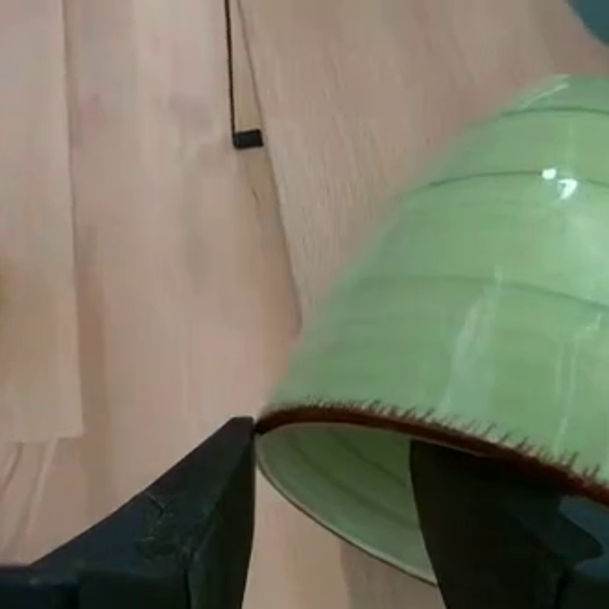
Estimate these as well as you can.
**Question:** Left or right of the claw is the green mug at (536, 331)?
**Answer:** right

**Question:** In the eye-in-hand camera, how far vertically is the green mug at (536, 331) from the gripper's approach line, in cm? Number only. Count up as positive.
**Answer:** +2.6

